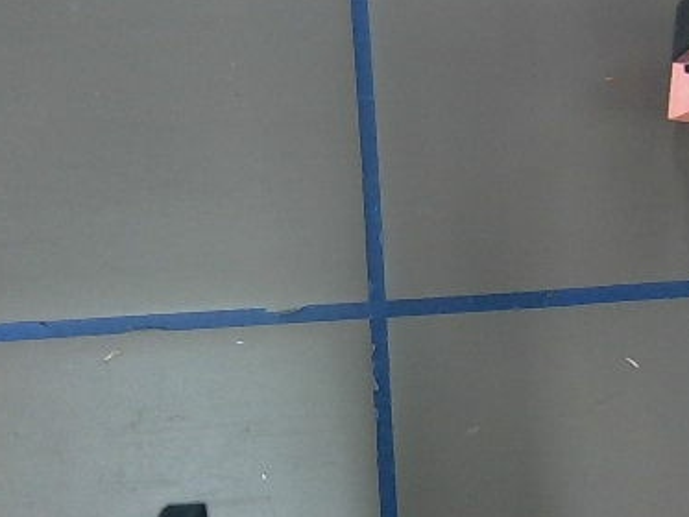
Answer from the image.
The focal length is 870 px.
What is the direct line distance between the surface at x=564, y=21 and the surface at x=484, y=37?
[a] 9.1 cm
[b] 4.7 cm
[b] 4.7 cm
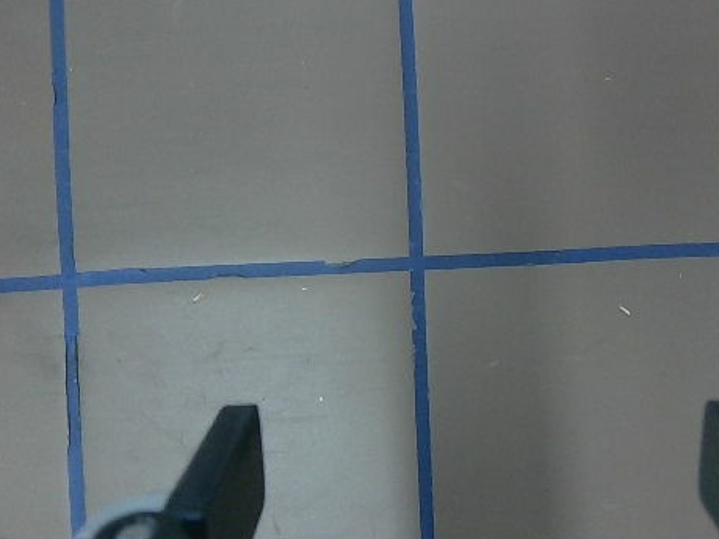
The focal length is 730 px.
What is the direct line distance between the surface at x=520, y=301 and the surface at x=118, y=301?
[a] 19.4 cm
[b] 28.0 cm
[b] 28.0 cm
